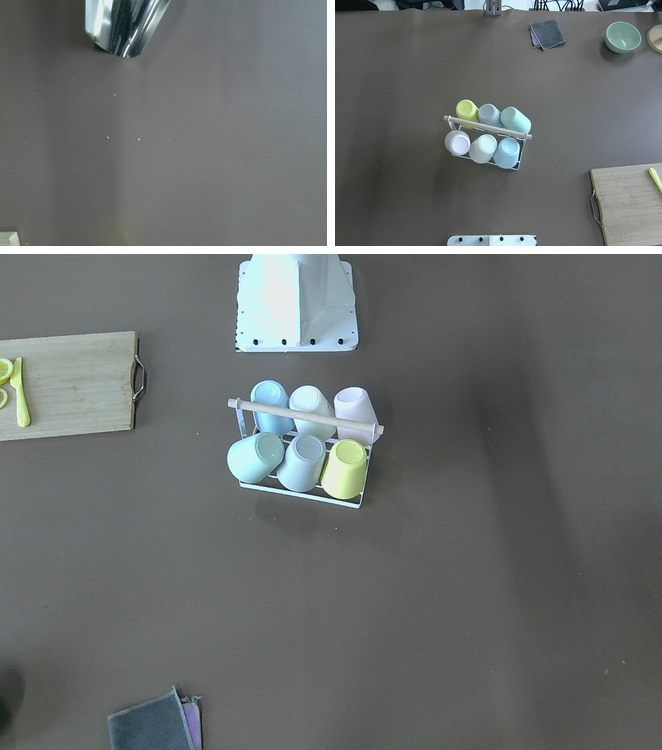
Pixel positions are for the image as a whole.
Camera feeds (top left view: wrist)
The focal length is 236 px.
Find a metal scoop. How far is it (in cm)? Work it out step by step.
Position in the image: (124, 26)
Edges: (85, 29), (156, 29)
Span in pixels = 156 - 85 = 71 px
True span ≈ 8.0 cm
Distance from the camera = focal length × true span / span in pixels = 236 × 8.0 / 71 = 26.6 cm
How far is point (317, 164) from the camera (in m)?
0.30
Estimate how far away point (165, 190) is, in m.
0.31
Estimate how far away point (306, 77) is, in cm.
28.3
